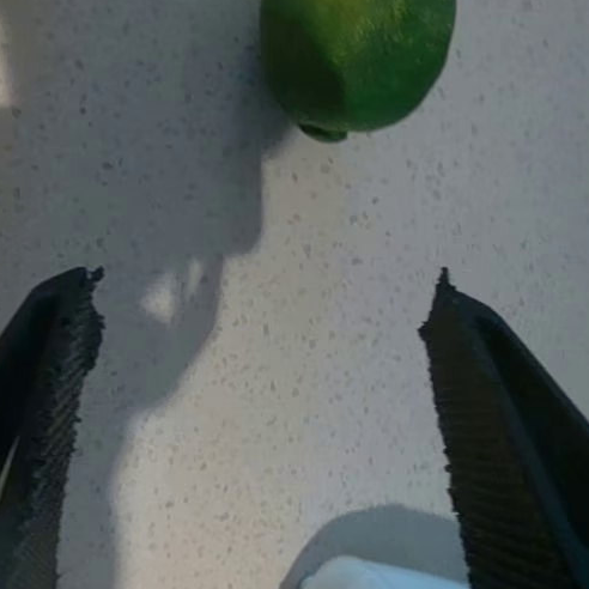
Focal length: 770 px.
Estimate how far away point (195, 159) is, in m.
0.289
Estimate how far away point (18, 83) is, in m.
0.254
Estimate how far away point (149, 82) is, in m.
0.273
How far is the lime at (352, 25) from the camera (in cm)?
25.4
